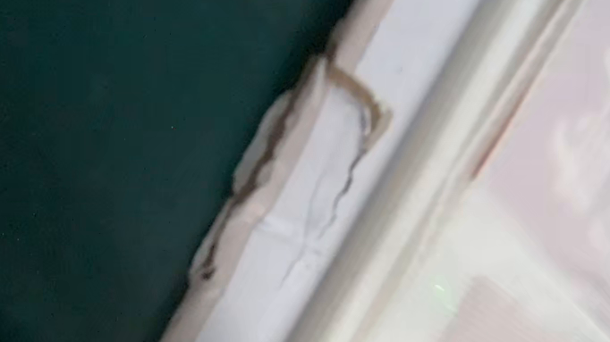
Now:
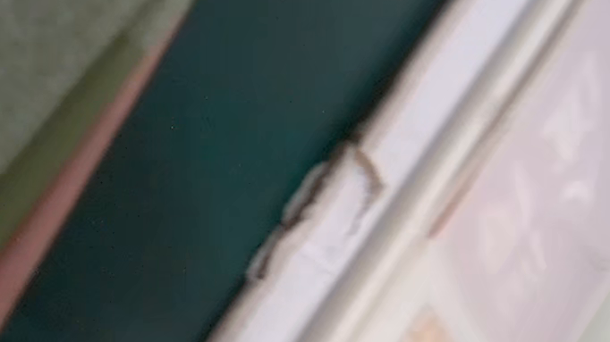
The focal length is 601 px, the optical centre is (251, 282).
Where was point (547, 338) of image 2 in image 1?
out of view
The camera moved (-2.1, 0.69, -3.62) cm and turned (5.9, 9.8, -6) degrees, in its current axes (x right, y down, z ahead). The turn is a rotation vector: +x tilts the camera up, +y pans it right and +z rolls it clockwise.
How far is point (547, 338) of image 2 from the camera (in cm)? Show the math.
In image 1: out of view, so can't triangulate
Estimated depth ≈ 22.1 cm
